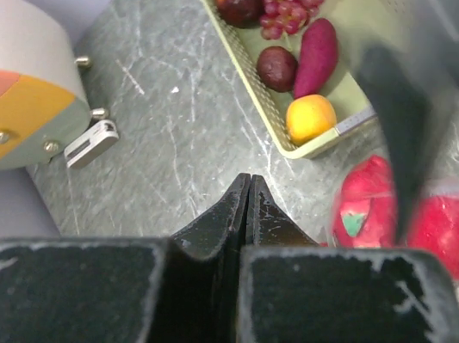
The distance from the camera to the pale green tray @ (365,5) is 18.0 in.
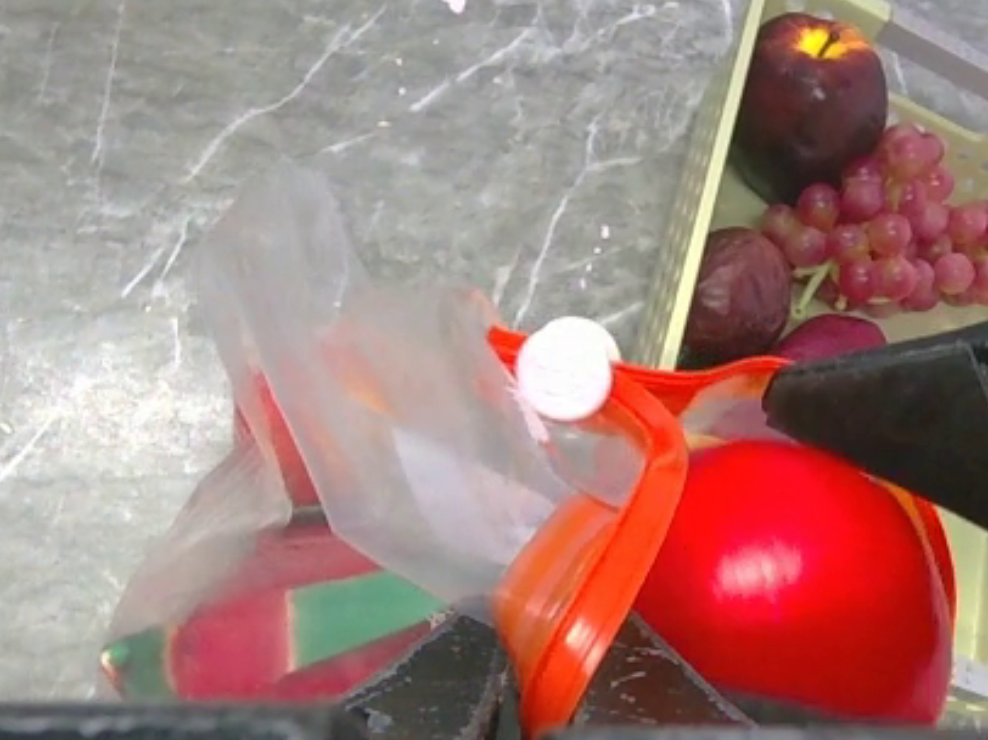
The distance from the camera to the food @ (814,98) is 15.8 in.
